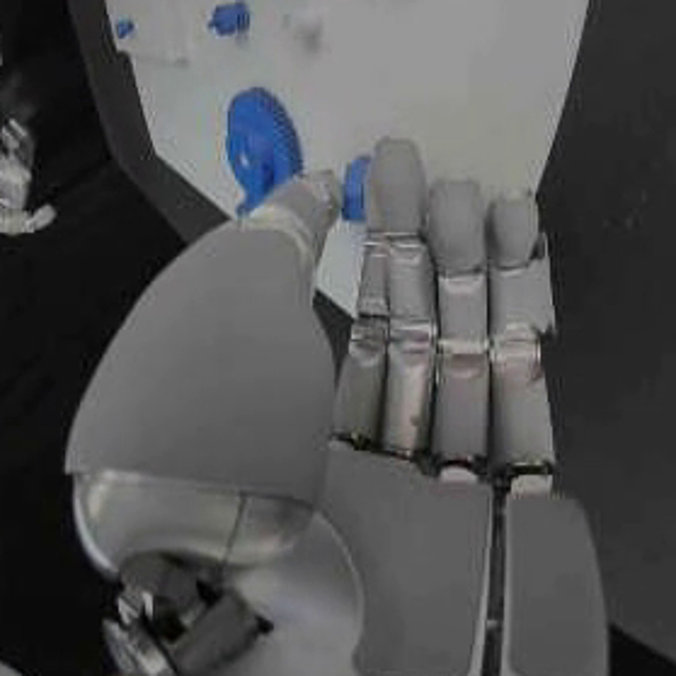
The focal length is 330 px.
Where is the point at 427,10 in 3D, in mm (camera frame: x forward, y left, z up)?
(85, -32, 85)

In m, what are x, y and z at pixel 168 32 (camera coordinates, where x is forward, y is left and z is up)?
(0.168, 0.118, 0.165)

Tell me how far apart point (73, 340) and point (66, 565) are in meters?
0.399

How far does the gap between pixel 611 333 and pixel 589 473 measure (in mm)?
85

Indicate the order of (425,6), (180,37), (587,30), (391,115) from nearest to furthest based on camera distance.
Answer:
(587,30), (425,6), (391,115), (180,37)

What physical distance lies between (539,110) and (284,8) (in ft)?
0.375

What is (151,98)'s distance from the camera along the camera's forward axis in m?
0.271

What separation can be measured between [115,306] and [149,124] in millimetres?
477

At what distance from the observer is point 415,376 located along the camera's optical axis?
0.102m

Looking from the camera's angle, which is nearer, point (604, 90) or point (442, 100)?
point (604, 90)

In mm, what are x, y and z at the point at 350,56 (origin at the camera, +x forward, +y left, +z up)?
(114, -6, 90)

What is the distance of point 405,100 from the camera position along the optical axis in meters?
0.111

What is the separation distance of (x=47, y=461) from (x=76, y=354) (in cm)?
20.2

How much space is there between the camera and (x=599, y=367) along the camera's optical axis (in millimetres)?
121

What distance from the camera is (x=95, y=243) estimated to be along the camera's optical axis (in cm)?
74.9

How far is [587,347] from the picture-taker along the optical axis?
0.398ft

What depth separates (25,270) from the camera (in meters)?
0.711

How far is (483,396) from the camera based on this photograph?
0.096m

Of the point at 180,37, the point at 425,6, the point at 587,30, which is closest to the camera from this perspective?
the point at 587,30

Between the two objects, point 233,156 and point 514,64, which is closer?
point 514,64

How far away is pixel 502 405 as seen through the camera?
9.3 centimetres

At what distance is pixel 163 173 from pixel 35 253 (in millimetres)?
796

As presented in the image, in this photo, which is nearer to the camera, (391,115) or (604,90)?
(604,90)
